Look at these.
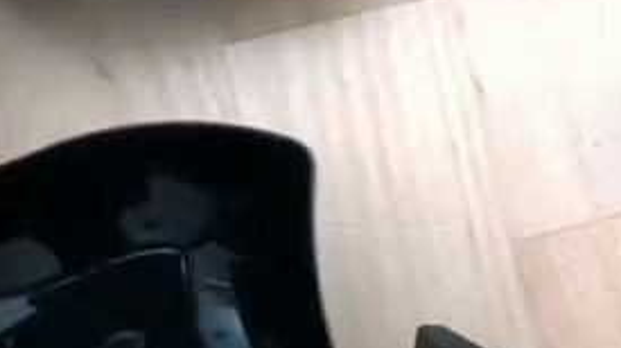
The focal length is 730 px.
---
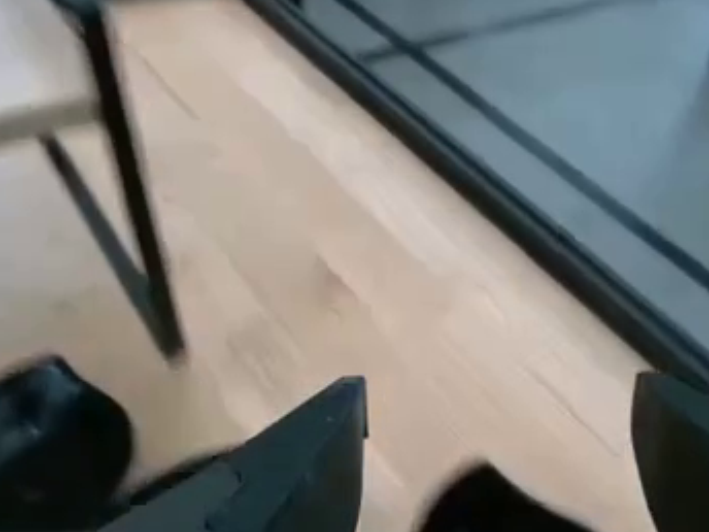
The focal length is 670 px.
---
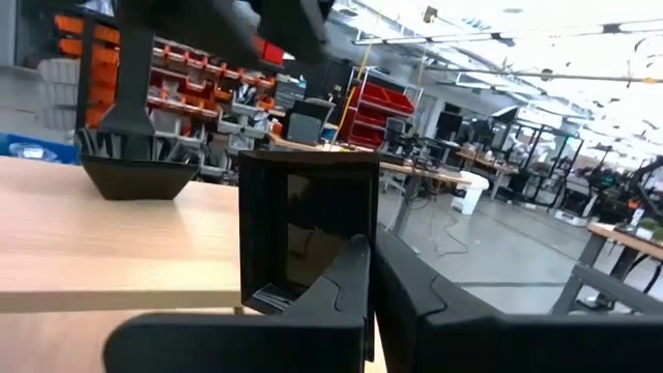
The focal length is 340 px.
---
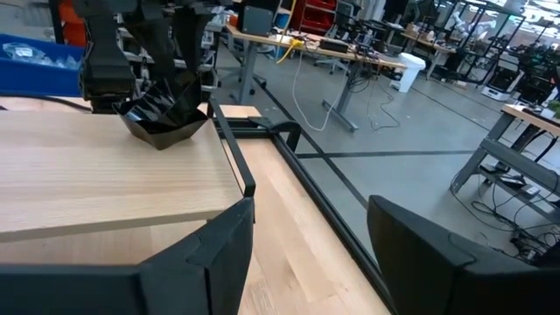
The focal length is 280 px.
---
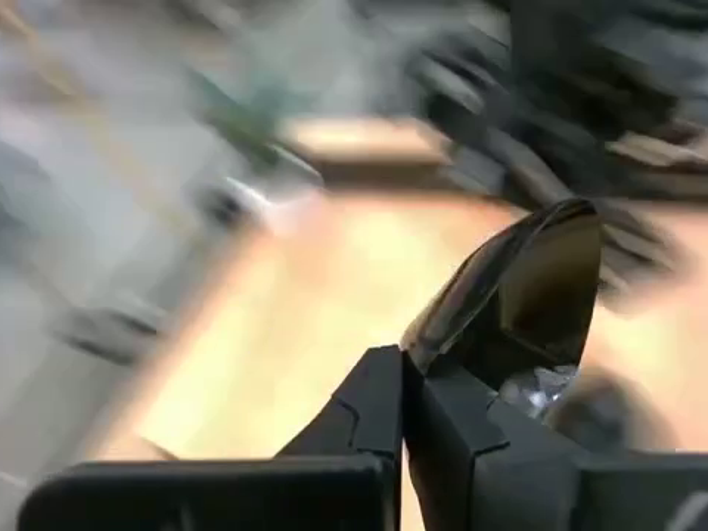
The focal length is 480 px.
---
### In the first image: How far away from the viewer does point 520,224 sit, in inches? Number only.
6.0

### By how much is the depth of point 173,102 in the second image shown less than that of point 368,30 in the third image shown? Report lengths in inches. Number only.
160.7

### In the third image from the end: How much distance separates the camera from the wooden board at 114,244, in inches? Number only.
8.1

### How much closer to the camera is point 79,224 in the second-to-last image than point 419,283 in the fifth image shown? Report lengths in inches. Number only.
13.7

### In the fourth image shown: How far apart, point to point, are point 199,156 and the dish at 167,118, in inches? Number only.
2.3

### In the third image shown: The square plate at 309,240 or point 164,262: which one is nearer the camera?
square plate at 309,240

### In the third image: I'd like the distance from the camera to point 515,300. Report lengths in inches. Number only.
98.9

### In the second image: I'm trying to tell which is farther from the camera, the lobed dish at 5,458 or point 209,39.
point 209,39

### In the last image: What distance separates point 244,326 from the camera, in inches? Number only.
23.2

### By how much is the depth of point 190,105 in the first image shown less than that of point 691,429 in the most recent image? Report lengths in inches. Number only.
10.2

